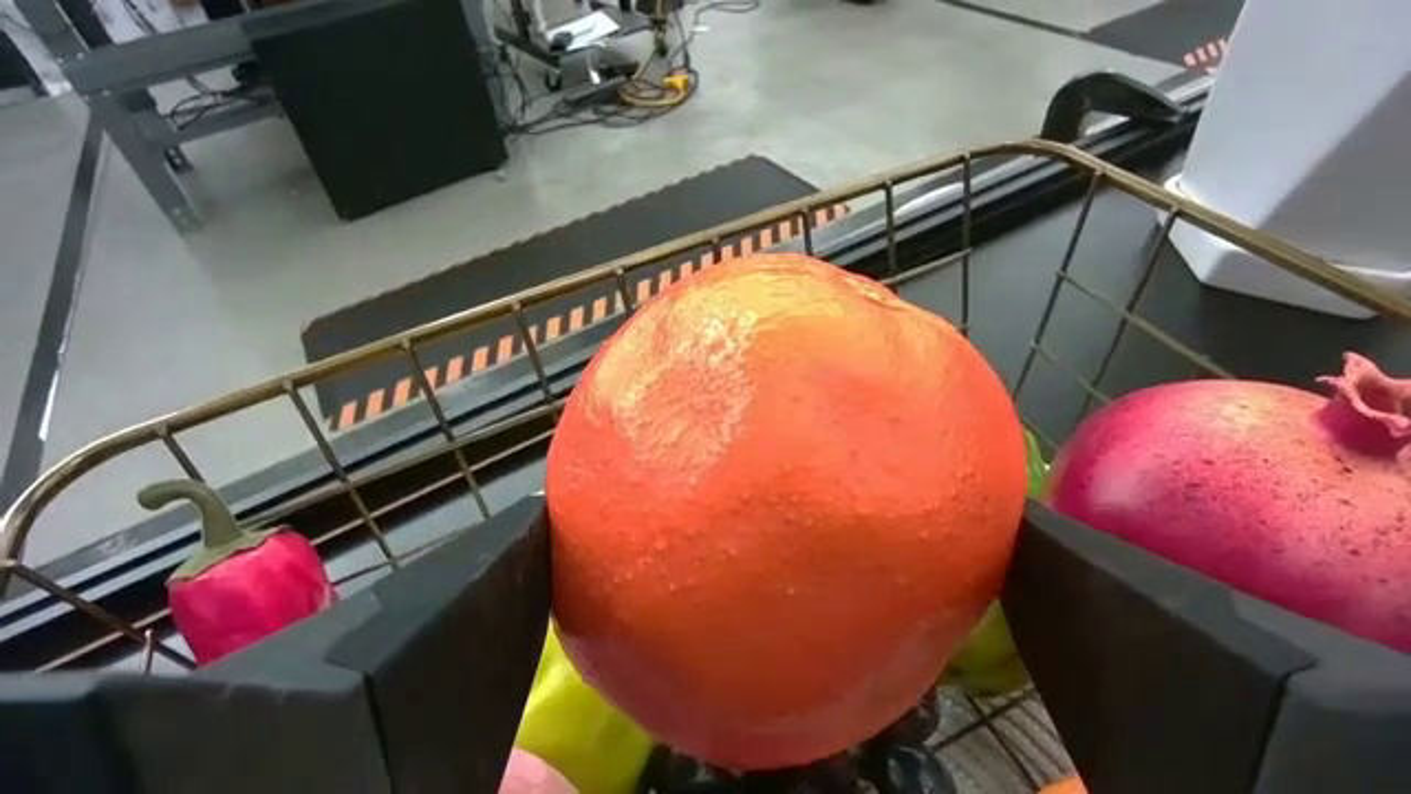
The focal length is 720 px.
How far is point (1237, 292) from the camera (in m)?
0.348
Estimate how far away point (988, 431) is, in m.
0.090
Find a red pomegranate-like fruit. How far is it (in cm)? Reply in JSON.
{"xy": [1235, 497], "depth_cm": 12.6}
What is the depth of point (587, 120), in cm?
257.8
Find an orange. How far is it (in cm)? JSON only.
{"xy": [783, 497], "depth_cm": 8.1}
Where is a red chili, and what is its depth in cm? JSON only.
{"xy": [237, 578], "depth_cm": 15.4}
